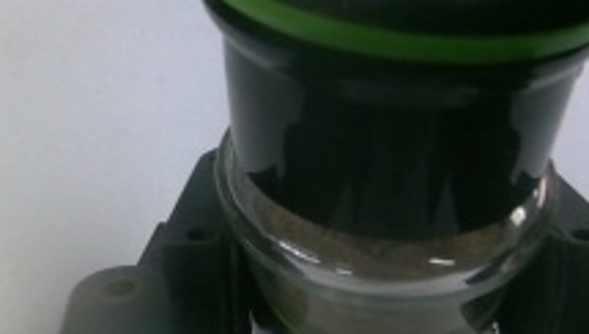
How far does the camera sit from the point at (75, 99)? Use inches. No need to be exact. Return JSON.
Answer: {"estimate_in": 9}
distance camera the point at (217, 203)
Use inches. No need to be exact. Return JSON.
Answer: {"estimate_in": 3}
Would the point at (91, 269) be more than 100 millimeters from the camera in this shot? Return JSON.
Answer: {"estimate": true}
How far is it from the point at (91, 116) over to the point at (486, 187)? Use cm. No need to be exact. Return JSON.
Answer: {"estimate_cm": 19}
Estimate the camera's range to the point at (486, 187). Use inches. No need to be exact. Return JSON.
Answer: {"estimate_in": 2}
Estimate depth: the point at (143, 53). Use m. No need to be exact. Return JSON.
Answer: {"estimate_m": 0.25}
